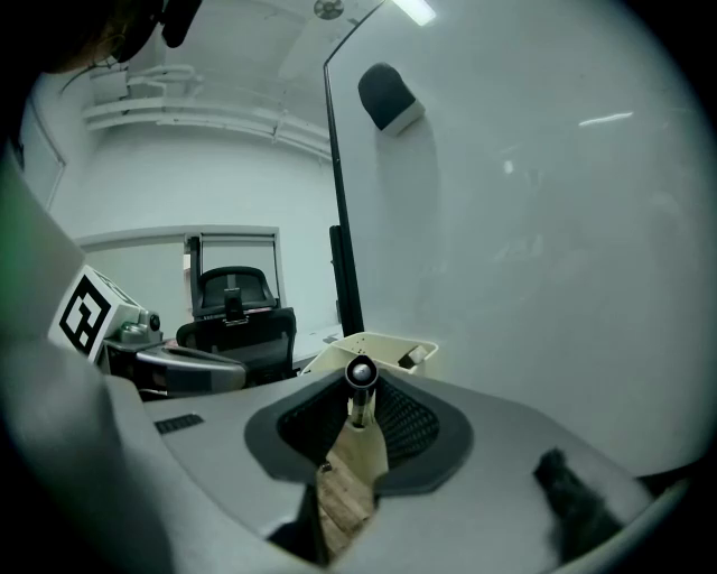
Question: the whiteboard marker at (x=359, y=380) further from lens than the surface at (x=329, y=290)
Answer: No

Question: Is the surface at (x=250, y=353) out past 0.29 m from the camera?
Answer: Yes

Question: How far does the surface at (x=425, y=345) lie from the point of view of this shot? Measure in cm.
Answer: 15.6

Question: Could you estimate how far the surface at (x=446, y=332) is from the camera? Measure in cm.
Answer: 14.4

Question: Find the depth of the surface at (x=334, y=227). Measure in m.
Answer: 0.256

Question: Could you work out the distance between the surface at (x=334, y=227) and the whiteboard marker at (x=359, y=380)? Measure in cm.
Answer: 22.7

